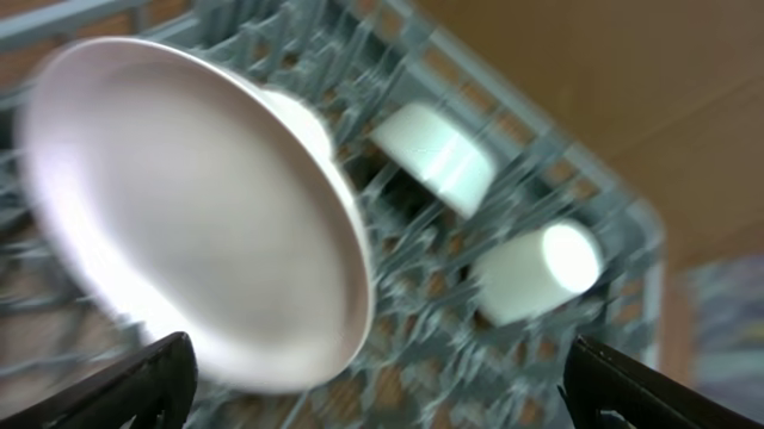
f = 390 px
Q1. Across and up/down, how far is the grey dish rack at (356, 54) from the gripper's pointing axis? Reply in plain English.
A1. To center the grey dish rack at (356, 54) on the tool axis, the gripper moves 2.5 cm to the left and 5.5 cm up.

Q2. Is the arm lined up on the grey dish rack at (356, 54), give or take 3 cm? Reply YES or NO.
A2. NO

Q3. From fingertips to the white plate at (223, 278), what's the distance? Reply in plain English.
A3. The gap between the jaw tips and the white plate at (223, 278) is about 14.5 cm.

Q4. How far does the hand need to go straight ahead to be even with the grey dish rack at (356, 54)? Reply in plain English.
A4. Depth-wise, along the approach, the grey dish rack at (356, 54) lies in front of the fingers by 35.7 cm.

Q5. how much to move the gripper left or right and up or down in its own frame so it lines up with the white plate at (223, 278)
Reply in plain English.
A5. To center the white plate at (223, 278) on the tool axis, the gripper moves 8.6 cm to the left and 5.0 cm down.

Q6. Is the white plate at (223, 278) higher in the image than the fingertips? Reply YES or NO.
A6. YES.

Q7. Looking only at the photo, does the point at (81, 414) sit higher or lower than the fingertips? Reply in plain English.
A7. The point at (81, 414) is lower in the photo.

